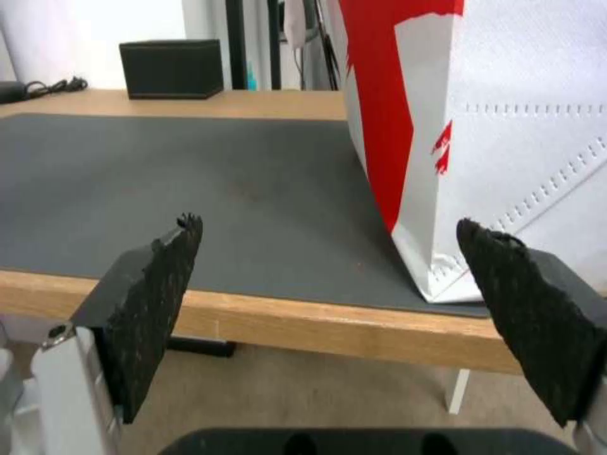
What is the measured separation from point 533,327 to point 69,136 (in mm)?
650

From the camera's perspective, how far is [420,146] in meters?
0.197

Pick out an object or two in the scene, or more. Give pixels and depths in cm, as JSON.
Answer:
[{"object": "black tissue box", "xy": [171, 68], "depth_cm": 71.4}]

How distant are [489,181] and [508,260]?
0.378 feet

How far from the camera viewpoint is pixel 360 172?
1.307 feet

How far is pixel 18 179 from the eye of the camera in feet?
1.275

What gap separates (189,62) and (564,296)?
77.2cm

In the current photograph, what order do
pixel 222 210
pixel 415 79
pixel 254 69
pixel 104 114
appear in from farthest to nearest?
pixel 254 69 → pixel 104 114 → pixel 222 210 → pixel 415 79

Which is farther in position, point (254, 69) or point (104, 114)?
point (254, 69)

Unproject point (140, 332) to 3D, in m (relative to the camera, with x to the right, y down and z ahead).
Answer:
(-0.045, 0.022, 0.083)

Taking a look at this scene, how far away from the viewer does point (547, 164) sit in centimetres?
19.0

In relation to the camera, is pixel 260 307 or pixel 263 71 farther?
pixel 263 71

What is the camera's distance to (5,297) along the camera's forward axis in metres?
0.258

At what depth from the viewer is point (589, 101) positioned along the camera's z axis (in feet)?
0.581

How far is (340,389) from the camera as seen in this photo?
41.45 inches

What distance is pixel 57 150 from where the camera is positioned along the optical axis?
46.8 cm

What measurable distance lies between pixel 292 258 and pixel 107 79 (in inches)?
34.88

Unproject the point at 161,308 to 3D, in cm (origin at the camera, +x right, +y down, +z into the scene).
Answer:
(-4.5, 1.9, 9.4)
